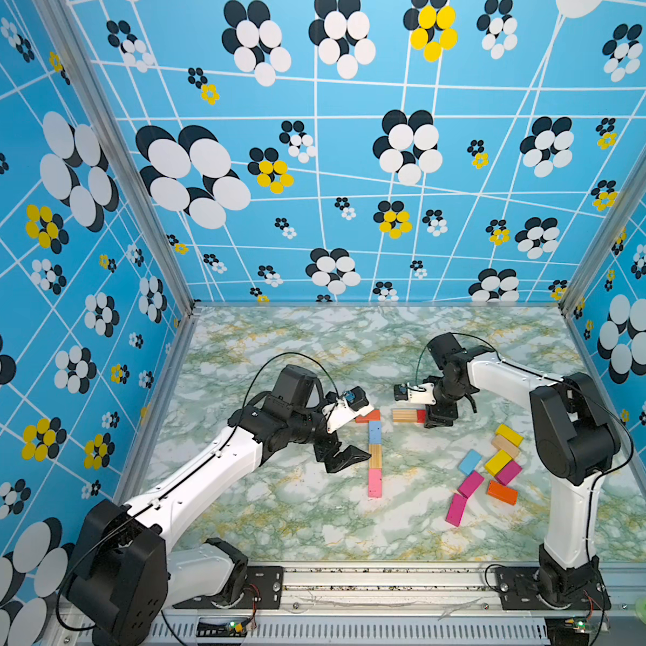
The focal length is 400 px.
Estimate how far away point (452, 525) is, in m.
0.82
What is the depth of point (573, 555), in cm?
62.2
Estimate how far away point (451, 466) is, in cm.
90.8
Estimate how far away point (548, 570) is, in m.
0.66
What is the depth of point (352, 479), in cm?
88.8
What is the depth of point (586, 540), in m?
0.61
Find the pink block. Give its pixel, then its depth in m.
(374, 476), 0.885 m
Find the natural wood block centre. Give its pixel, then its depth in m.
(400, 415), 0.976 m
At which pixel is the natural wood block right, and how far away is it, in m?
(500, 443), 0.933 m
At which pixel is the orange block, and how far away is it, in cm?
(494, 488), 87.9 cm
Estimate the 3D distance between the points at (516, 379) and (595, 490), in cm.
18.6
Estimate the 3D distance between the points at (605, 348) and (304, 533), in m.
0.92
